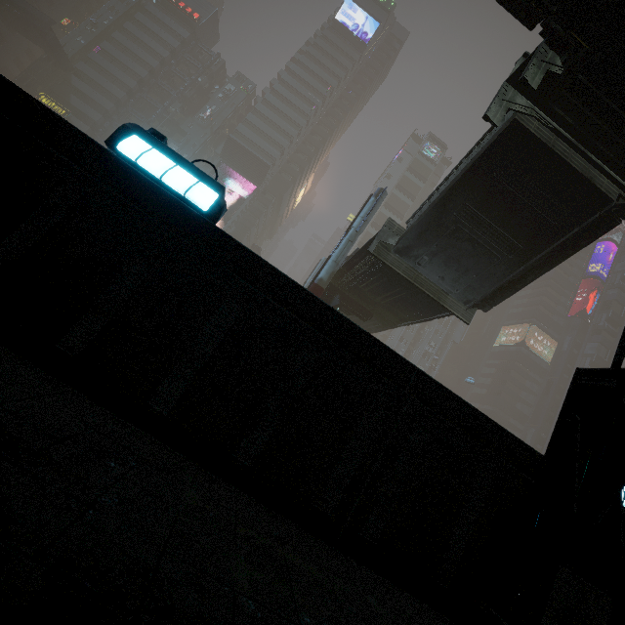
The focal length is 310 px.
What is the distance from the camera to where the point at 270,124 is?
194ft

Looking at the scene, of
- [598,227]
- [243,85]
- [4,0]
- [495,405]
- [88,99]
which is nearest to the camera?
[598,227]

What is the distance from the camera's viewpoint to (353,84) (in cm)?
7169

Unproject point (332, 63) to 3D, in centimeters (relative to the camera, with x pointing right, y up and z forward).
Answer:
(410, 5090, 6400)

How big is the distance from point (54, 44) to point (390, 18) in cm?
6487

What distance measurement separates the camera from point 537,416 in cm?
6856

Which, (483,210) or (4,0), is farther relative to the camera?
(4,0)

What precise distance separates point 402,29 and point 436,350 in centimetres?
7905

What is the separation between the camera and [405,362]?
3.57 meters

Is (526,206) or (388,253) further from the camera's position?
(388,253)

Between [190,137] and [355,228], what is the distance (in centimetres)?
5543

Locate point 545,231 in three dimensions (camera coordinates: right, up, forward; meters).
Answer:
(8.22, 2.84, 11.03)

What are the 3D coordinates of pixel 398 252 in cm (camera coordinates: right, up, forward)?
(369, 256, 1334)

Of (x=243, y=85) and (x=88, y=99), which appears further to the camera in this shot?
(x=243, y=85)

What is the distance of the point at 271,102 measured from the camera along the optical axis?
59.6 m

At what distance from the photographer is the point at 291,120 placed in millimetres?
60156

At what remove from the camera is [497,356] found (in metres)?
76.8

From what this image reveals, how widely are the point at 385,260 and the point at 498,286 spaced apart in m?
4.63

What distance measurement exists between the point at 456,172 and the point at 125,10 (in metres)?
81.0

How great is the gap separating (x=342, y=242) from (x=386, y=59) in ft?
265

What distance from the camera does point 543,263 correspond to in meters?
11.8

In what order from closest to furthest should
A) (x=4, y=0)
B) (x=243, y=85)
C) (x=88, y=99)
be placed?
(x=4, y=0) < (x=88, y=99) < (x=243, y=85)

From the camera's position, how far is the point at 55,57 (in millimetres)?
51656
